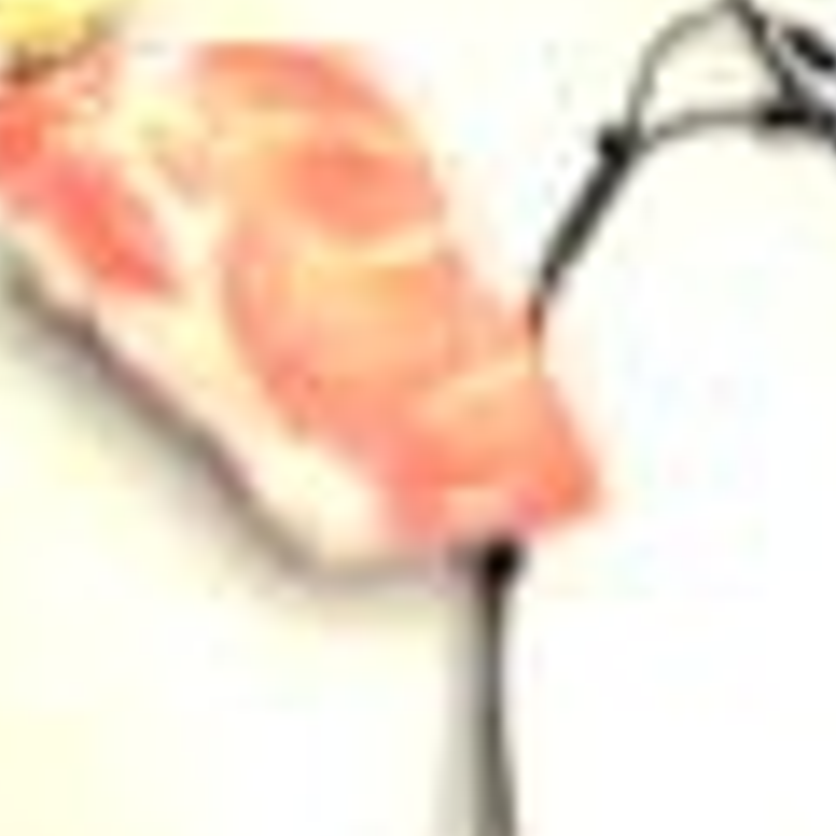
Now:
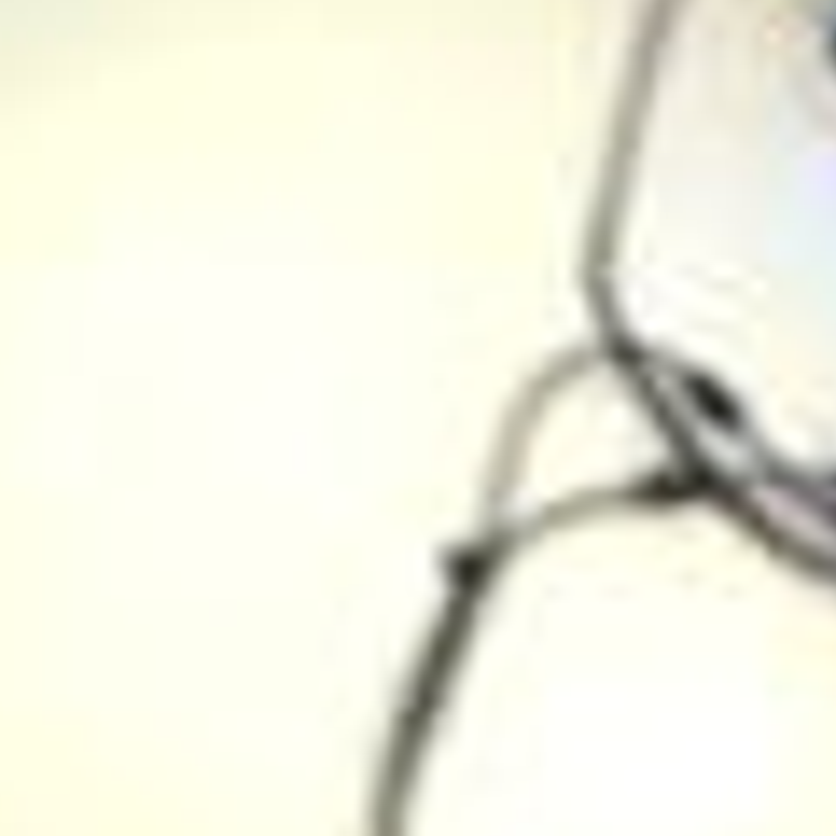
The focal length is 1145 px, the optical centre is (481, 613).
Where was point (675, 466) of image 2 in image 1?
[785, 100]
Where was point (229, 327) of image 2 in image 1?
out of view
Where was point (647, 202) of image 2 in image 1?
out of view
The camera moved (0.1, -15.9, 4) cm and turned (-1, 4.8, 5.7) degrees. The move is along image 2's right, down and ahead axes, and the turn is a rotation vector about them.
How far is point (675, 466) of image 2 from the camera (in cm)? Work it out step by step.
Match in image 1: (785, 100)
Lens distortion: too large to triangulate
Estimated depth ~ 35.3 cm
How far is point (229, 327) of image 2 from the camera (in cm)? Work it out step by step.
Match in image 1: out of view, so can't triangulate
Estimated depth ~ 32.4 cm
